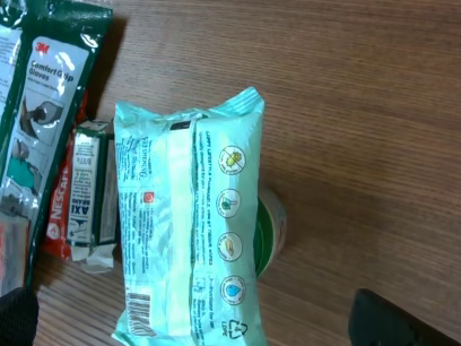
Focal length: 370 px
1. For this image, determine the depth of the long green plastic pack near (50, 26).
323 millimeters
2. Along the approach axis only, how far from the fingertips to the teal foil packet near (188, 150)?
86 millimeters
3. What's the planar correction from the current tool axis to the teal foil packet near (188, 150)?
left 3 millimeters / up 10 millimeters
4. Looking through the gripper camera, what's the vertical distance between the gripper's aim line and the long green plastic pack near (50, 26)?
up 54 millimeters
